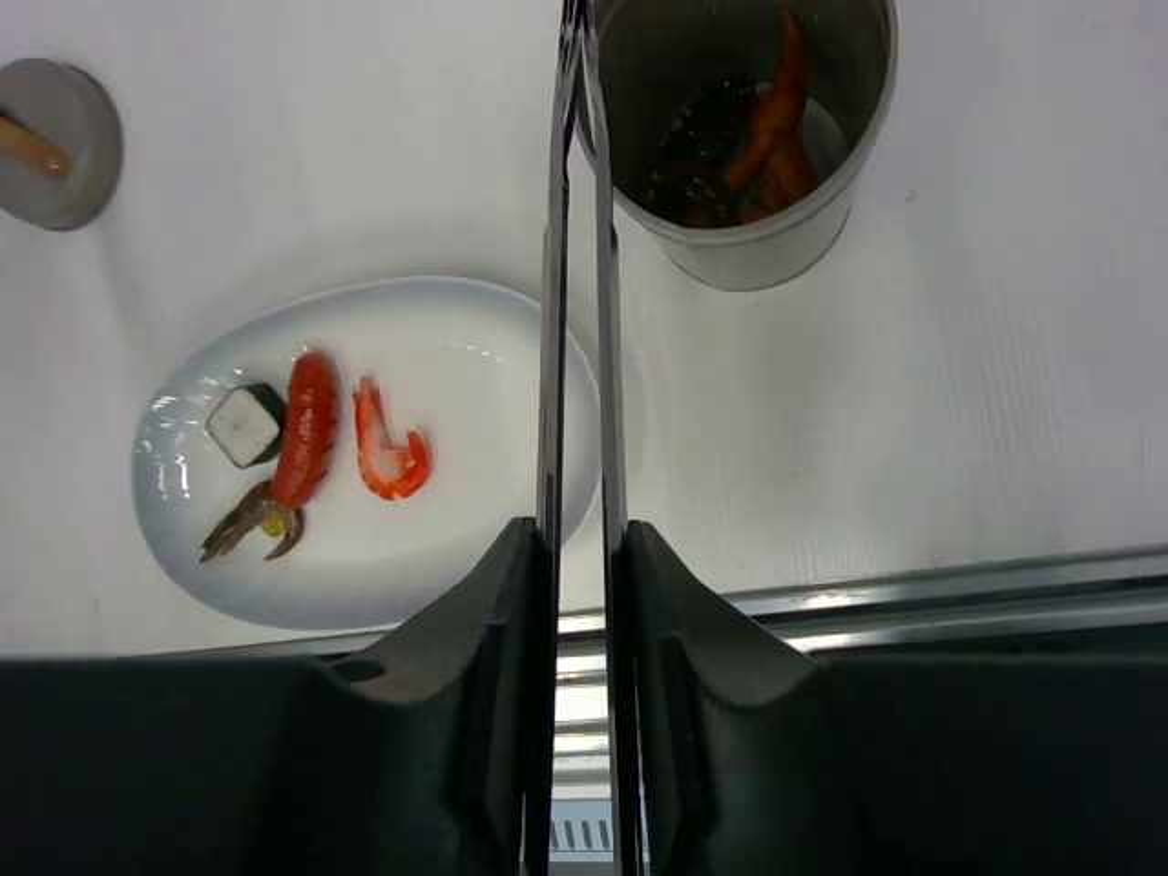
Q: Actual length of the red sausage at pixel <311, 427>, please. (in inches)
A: 3.8 inches
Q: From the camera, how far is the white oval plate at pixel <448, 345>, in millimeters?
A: 414 millimeters
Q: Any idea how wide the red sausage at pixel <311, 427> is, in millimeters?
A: 27 millimeters
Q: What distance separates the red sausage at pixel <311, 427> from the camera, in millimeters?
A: 420 millimeters
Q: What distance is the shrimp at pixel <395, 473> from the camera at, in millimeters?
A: 424 millimeters
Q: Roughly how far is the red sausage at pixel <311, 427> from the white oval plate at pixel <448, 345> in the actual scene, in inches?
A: 3.7 inches
